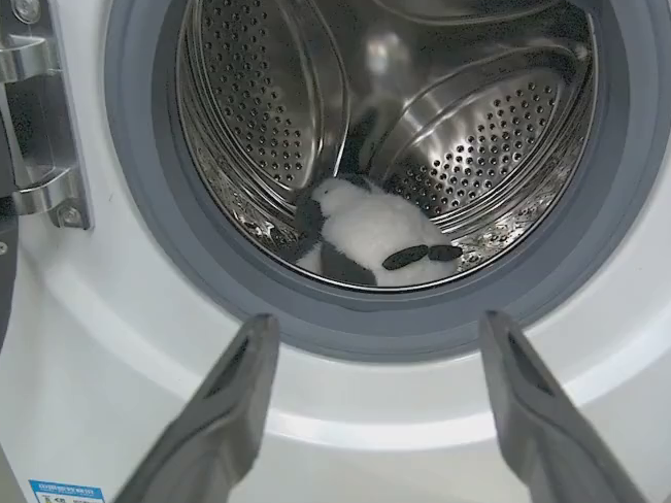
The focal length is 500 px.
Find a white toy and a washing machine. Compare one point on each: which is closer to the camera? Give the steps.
White toy: pixel (374, 243), depth ≈ 52.9 cm
Washing machine: pixel (53, 118), depth ≈ 29.6 cm
Depths: 29.6 < 52.9
Closer to the camera: washing machine
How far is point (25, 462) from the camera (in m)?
0.45
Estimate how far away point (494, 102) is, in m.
0.68
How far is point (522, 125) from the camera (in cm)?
69.2
